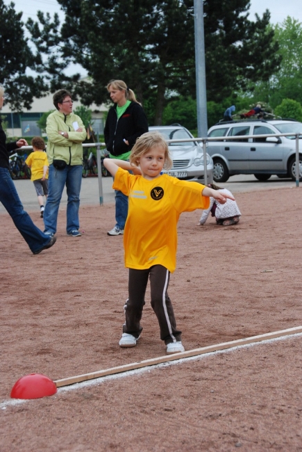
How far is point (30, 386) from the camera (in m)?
3.72
